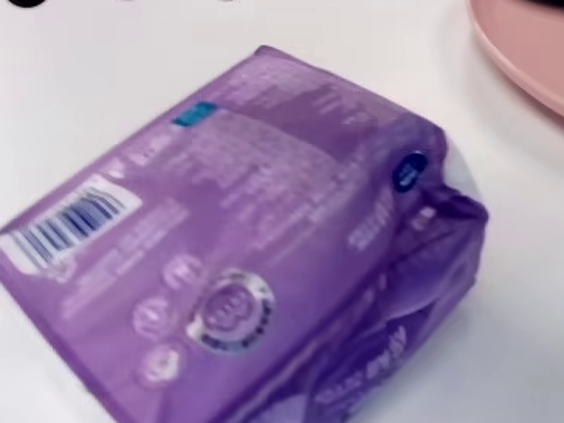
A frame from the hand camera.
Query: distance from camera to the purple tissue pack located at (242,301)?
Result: 0.141 m.
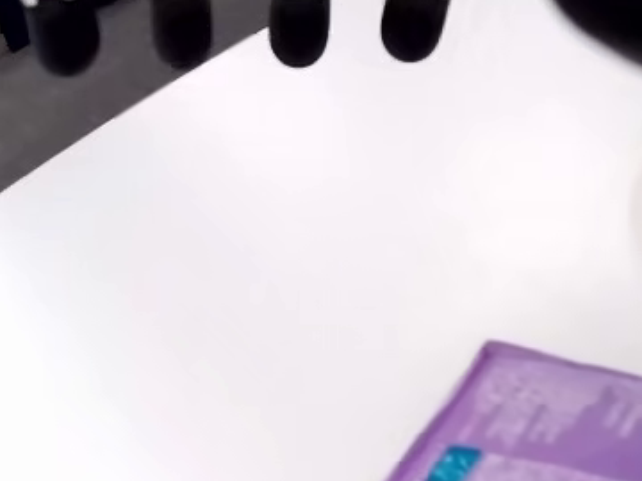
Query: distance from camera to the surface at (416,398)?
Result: 0.274 m.
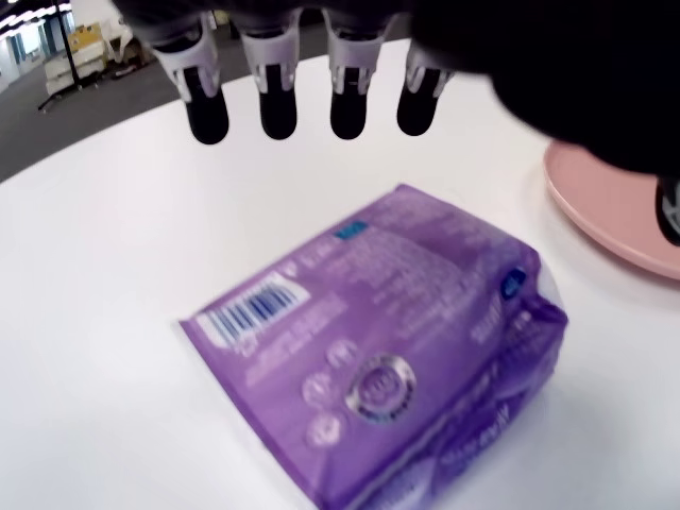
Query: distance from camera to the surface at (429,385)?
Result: 0.118 m.
